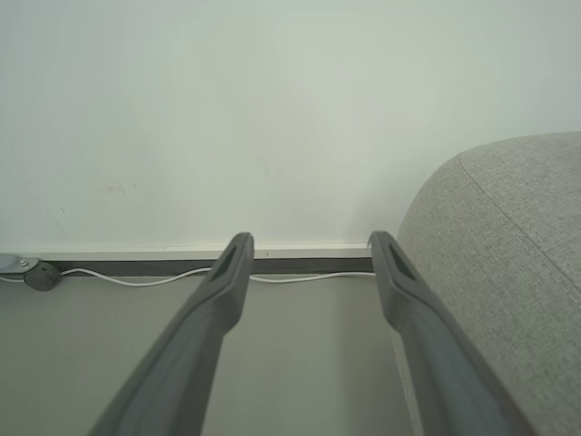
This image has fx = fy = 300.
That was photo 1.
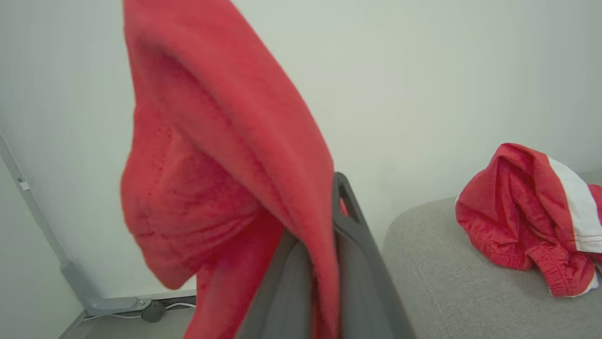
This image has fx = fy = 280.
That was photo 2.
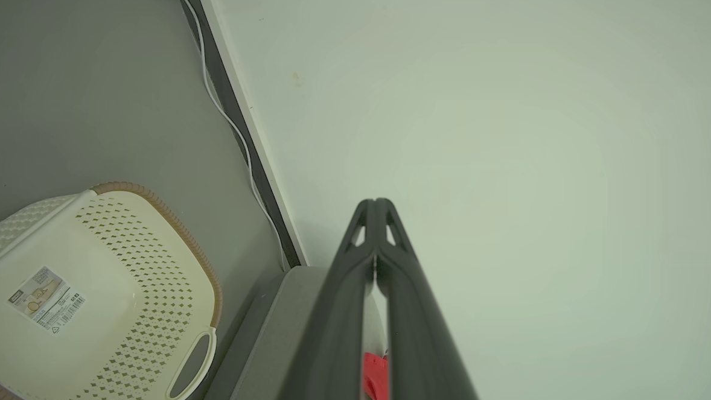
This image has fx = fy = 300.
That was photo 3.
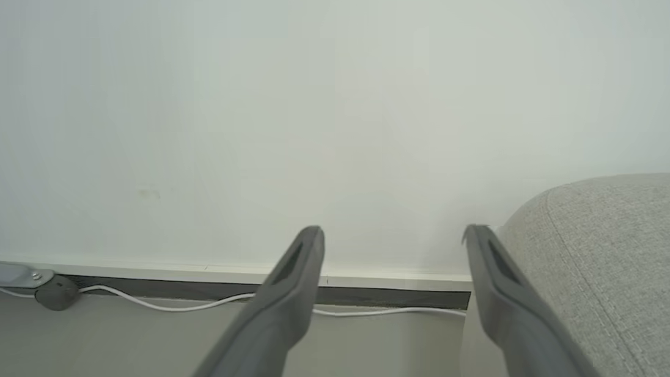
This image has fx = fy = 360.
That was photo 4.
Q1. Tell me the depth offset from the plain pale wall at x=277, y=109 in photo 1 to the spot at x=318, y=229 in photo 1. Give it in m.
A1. 0.112 meters

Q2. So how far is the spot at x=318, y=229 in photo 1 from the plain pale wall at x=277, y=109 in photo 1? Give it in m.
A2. 0.206 meters

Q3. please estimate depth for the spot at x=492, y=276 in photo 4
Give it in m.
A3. 0.086 meters

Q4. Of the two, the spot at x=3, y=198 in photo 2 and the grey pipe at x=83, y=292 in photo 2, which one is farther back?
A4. the grey pipe at x=83, y=292 in photo 2

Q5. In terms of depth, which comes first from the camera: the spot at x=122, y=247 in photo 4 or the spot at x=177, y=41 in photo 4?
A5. the spot at x=177, y=41 in photo 4

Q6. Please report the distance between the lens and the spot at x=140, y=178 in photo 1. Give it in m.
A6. 0.465 meters

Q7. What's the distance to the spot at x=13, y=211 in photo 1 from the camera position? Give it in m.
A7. 0.519 meters

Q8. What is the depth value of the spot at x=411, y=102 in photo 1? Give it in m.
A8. 0.372 meters

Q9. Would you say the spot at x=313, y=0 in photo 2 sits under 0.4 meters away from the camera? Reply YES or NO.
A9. NO

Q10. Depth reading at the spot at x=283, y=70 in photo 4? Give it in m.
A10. 0.399 meters

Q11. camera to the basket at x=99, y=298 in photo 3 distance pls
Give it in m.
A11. 0.402 meters

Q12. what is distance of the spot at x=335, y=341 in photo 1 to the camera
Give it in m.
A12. 0.428 meters

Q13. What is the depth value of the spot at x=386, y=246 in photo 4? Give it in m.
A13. 0.497 meters

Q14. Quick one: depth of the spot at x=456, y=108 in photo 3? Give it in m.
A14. 0.551 meters

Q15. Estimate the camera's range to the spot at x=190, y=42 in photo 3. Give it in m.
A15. 0.540 meters

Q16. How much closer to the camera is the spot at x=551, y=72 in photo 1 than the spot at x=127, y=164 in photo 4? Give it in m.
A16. 0.163 meters

